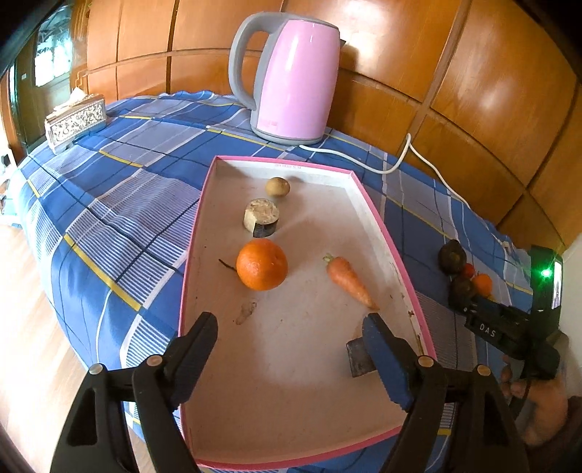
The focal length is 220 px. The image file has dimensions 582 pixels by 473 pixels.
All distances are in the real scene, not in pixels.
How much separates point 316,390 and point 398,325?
0.100 metres

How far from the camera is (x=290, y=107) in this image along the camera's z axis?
31.0 centimetres

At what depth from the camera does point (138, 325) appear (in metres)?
0.141

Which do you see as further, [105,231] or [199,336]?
[105,231]

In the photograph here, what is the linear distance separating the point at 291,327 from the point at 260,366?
0.129ft

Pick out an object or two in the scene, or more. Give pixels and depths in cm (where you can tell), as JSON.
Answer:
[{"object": "silver tissue box", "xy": [74, 122]}, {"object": "small brown fruit", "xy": [277, 186], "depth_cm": 24.2}, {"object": "dark block", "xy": [358, 357], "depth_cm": 13.8}, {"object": "carrot", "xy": [349, 282], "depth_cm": 18.7}, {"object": "pink-rimmed tray", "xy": [358, 227], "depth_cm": 25.7}, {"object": "pink kettle", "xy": [291, 78], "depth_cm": 27.1}]

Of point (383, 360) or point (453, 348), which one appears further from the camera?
point (453, 348)

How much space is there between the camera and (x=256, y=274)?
0.514ft

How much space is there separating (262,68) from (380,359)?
15.79 inches

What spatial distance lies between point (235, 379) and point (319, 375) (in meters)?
0.061

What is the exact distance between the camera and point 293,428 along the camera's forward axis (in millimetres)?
119

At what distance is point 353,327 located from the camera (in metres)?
0.177

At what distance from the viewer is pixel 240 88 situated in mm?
288

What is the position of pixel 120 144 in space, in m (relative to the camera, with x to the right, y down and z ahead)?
(-0.327, -0.211, 0.302)

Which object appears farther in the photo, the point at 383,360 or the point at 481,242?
the point at 481,242

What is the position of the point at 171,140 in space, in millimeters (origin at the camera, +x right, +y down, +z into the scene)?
(-210, -200, 321)

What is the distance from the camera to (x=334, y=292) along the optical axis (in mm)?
195

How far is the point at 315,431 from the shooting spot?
120 millimetres
